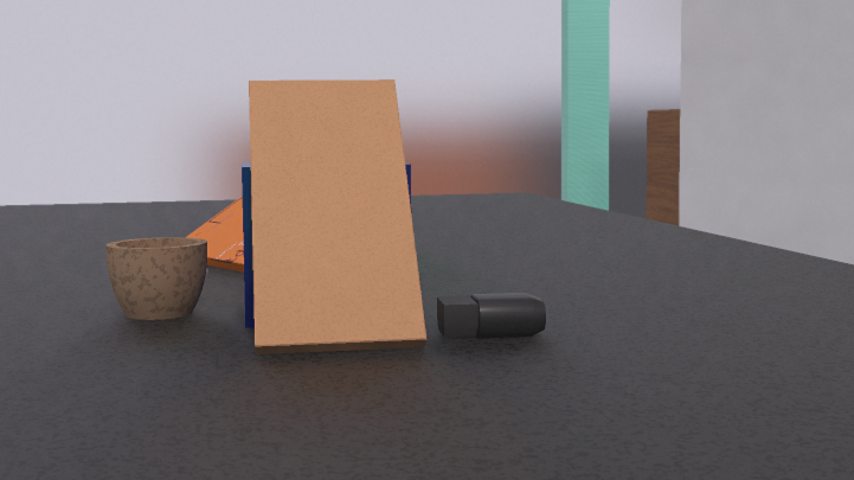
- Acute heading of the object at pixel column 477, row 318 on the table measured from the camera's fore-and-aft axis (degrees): 83
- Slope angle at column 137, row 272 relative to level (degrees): 84
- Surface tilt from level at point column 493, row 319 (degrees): 88
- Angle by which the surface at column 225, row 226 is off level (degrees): 30
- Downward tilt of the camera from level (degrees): 7
